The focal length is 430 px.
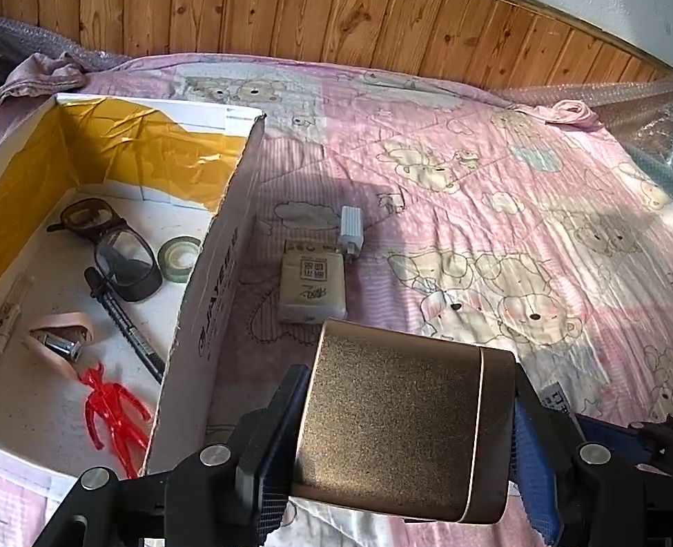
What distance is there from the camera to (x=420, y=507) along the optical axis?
86mm

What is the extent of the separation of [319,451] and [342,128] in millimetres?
543

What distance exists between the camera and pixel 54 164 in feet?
1.17

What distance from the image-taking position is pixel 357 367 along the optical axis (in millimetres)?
103

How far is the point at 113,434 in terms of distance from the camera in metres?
0.25

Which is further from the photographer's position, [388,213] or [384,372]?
[388,213]

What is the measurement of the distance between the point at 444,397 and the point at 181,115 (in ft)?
1.12

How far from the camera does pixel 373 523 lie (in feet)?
0.82

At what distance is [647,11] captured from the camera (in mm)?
590

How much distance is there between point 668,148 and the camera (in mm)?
799

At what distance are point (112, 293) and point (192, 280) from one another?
0.17m

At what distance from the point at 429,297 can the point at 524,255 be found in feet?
0.50

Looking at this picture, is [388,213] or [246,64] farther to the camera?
[246,64]

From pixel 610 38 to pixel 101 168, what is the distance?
3.073 feet

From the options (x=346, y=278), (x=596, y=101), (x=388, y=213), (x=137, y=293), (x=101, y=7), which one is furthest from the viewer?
(x=596, y=101)

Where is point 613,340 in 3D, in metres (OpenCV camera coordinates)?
(0.300, 0.077, 0.388)

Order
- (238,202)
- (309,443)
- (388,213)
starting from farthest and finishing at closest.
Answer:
1. (388,213)
2. (238,202)
3. (309,443)

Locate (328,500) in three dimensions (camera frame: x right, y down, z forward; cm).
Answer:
(-0.4, 5.2, 8.9)

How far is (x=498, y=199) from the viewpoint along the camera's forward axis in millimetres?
527

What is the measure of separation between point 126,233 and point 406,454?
350 mm

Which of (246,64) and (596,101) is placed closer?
(246,64)

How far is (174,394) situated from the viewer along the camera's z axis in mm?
187

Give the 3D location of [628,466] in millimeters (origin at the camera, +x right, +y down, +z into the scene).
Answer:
(56, 40, 63)
